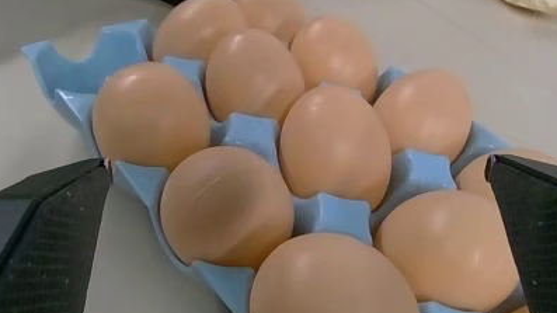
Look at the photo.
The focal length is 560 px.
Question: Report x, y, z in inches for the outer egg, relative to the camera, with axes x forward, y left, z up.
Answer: 7.5, 1.7, 0.2

